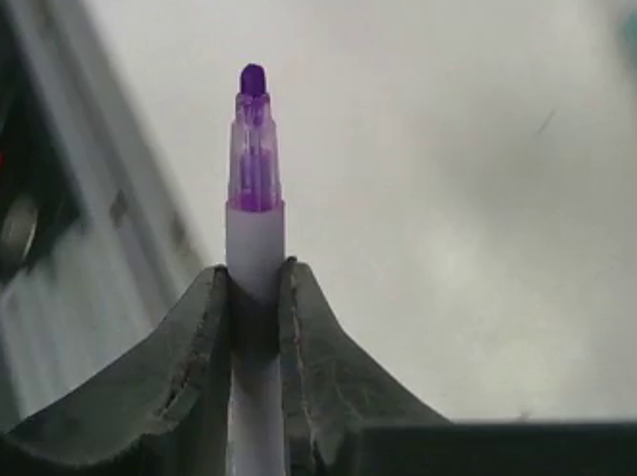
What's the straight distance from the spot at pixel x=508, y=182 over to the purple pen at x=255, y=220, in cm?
12.5
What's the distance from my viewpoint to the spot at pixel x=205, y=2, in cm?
34.9
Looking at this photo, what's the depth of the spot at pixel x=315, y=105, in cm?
29.6
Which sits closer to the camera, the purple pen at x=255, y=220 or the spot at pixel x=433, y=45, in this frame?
purple pen at x=255, y=220
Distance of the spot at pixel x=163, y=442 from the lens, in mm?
69
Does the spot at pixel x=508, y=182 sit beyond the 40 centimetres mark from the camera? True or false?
False.
